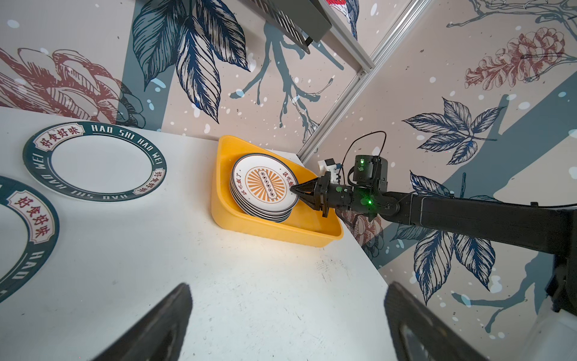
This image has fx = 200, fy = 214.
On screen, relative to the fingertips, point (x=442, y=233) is higher.
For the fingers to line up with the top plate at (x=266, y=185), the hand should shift 5 centimetres to the left.
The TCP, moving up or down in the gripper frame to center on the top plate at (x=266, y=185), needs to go 16 centimetres down.
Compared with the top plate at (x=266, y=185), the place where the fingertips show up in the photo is lower.
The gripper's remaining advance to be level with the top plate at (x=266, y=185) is 39 centimetres.
